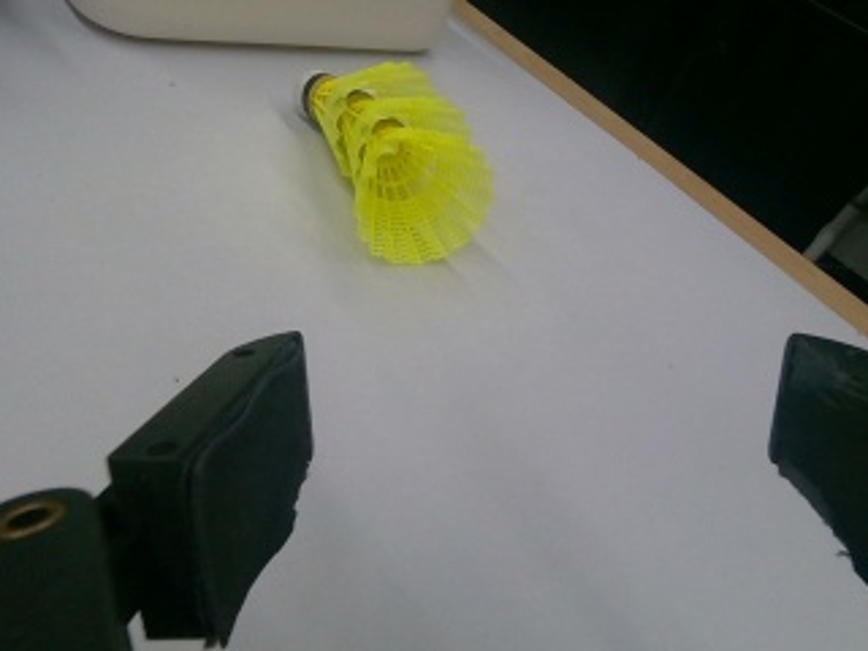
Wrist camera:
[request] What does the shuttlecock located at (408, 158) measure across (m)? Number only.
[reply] 0.057
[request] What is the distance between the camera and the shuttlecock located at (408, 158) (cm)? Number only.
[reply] 27.0
